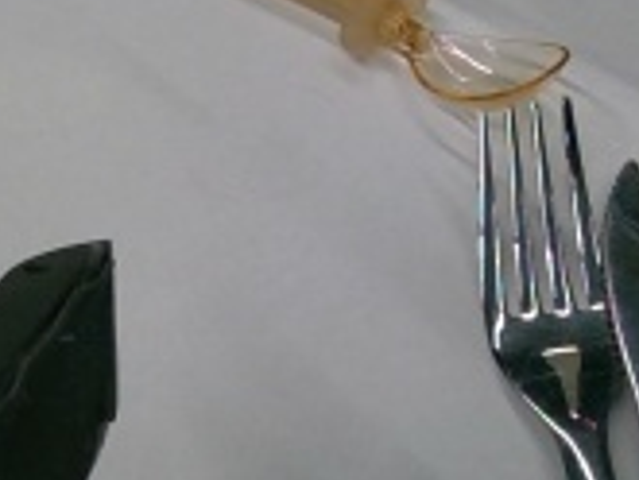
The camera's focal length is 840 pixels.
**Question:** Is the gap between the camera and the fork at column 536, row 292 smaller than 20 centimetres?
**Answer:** yep

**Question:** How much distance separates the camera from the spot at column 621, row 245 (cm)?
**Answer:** 16 centimetres

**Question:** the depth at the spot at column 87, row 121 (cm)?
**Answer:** 21 centimetres

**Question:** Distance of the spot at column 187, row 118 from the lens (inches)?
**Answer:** 8 inches

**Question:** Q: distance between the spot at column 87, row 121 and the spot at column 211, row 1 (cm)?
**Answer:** 5 centimetres

